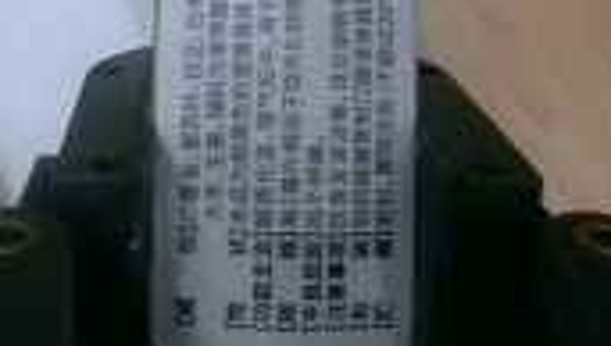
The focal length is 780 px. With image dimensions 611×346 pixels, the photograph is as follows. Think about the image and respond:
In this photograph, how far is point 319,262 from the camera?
0.085 metres

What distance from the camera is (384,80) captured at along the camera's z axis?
0.087 meters

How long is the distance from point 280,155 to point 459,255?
0.021 metres

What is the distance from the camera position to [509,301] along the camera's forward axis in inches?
3.26

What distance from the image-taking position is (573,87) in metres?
0.374

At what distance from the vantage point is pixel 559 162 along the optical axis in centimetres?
36.9

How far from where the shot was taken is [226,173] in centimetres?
8.4

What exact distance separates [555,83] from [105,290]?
0.328m

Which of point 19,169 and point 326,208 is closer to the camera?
point 326,208

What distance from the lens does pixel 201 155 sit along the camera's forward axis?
8.4cm

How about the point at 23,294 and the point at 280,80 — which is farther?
the point at 280,80

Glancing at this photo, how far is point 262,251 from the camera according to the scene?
0.277 ft

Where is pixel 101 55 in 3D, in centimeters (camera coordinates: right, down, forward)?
(-8.9, -5.1, 32.9)

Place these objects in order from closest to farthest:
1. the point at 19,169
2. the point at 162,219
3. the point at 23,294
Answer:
the point at 23,294 → the point at 162,219 → the point at 19,169

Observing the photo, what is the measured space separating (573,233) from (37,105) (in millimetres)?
283

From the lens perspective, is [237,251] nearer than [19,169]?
Yes

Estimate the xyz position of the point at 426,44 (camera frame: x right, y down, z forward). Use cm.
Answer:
(5.4, -5.9, 36.1)

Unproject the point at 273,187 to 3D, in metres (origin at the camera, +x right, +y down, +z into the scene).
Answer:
(-0.004, 0.001, 0.085)

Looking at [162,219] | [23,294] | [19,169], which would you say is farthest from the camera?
[19,169]

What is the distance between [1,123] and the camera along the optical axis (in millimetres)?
318

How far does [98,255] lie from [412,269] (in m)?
0.033

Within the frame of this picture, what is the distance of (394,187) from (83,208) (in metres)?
0.033
